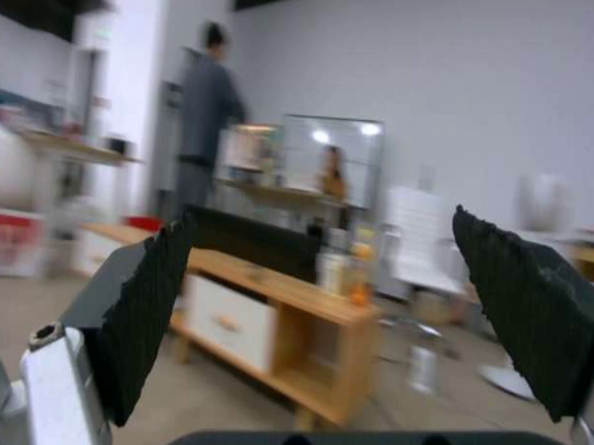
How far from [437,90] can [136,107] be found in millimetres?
3429

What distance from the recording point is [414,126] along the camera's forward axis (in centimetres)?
381.6

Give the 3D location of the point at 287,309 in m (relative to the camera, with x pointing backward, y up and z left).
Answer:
(-1.173, -0.239, 0.034)

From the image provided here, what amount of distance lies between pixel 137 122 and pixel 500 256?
3.956m

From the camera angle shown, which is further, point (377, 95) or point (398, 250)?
point (377, 95)

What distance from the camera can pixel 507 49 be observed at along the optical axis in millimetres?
3353

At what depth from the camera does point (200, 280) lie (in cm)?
135.4

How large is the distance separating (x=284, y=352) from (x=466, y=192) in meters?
3.070

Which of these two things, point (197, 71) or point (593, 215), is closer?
point (197, 71)

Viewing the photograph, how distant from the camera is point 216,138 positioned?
2.342 metres

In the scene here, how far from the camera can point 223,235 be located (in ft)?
5.479

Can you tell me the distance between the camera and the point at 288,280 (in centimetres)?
133.4

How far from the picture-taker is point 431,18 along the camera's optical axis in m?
3.748

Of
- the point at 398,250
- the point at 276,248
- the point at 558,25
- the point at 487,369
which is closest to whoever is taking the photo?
the point at 276,248

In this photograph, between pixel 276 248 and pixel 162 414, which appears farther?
pixel 276 248

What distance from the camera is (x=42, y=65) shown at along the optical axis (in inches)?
182.51

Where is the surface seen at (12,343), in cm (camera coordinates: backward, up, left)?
(-133.9, -37.9, 118.3)

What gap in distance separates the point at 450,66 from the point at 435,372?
2.809 metres

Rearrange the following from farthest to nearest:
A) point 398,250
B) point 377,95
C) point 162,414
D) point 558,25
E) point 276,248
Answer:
point 377,95, point 558,25, point 398,250, point 276,248, point 162,414

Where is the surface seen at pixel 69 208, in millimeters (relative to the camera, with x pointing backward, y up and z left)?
(-3404, 113, 2417)

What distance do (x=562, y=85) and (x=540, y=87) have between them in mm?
179

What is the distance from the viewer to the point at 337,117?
4.331m

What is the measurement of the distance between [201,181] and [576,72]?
3.592 m
